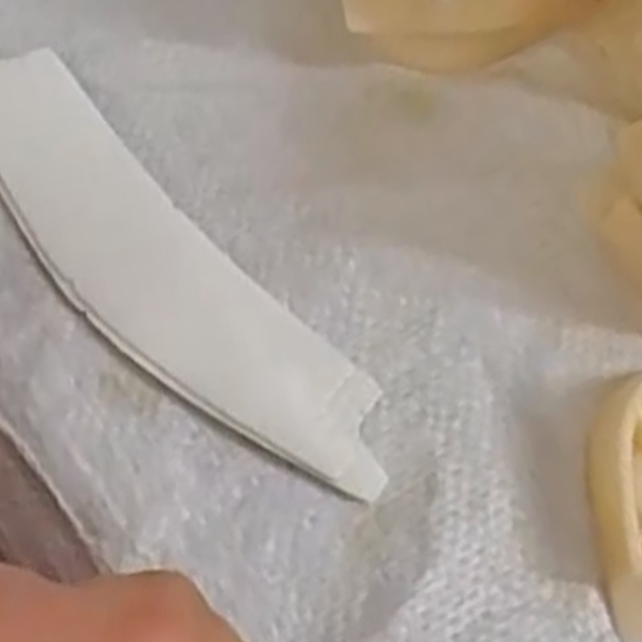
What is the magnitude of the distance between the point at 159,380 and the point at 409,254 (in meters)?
0.074

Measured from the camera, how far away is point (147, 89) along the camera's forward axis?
0.309 m

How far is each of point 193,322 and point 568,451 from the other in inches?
3.81

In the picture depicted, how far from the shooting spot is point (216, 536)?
0.260m

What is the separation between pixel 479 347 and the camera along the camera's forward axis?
0.280 metres

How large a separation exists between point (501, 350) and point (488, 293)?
16 mm

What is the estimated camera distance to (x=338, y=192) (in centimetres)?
29.5

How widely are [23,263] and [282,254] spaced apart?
0.068 meters

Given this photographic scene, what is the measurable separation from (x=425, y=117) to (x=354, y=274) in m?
0.055

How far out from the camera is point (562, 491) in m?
0.263

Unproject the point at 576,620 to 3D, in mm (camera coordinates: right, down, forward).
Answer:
(57, 67, 252)

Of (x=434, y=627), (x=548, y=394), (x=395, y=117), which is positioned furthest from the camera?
(x=395, y=117)

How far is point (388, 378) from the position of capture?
0.274 meters

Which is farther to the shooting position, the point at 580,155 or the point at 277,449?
the point at 580,155

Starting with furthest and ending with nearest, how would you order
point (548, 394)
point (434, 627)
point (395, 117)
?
point (395, 117) > point (548, 394) > point (434, 627)

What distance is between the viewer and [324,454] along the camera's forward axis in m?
0.260

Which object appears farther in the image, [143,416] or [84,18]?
[84,18]

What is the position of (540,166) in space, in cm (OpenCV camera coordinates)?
(6.0, -4.2, 29.7)

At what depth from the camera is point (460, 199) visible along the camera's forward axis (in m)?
0.296

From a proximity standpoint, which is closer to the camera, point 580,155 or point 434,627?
point 434,627

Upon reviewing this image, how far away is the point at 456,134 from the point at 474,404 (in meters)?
0.079

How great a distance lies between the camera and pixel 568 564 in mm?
257

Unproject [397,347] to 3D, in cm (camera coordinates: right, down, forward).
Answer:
(1.9, 0.6, 27.8)
